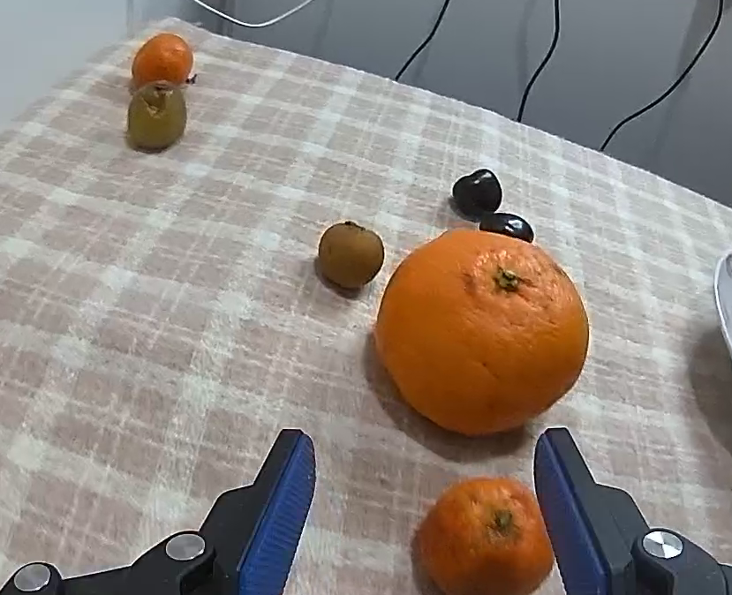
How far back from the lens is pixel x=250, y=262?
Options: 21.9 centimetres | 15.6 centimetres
21.9 centimetres
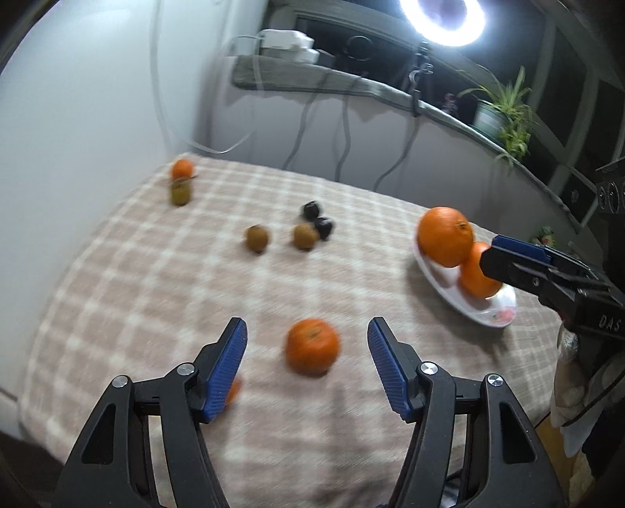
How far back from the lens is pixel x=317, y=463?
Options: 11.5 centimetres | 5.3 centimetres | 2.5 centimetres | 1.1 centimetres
11.5 centimetres
